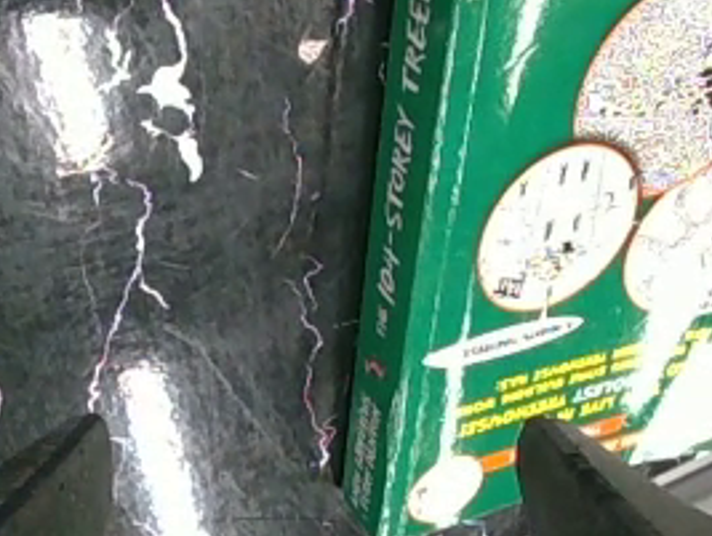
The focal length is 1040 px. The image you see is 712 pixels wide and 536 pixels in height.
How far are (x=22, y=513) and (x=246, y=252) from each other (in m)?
0.134

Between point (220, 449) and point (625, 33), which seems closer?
point (625, 33)

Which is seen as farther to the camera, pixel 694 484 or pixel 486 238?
pixel 694 484

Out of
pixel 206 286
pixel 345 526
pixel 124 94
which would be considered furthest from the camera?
pixel 345 526

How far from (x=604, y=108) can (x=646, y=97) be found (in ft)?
0.038

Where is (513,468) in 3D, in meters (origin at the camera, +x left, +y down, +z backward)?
(-0.043, 0.055, -0.286)

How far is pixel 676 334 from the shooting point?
0.287m

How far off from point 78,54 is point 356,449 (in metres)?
0.132

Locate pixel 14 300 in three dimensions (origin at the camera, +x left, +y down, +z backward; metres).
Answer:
(0.070, 0.007, -0.213)

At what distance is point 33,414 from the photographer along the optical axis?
0.230 metres

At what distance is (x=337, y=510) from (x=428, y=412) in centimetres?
5.9

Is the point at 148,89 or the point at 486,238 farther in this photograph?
the point at 486,238

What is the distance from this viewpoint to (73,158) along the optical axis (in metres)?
0.203

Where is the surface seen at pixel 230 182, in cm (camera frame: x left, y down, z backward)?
(2.7, -1.8, -22.3)

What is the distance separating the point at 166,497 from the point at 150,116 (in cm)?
10.6

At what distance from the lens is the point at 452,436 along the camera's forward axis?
26.5 centimetres

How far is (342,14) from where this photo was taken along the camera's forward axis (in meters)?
0.214

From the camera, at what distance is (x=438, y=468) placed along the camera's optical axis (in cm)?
27.0

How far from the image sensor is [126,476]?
0.253 m

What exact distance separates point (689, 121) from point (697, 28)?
0.077 feet

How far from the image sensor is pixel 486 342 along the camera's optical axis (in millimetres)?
253

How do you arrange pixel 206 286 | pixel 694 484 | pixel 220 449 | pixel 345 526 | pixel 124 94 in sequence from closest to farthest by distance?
pixel 124 94 → pixel 206 286 → pixel 220 449 → pixel 345 526 → pixel 694 484

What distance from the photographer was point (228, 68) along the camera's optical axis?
0.208 metres
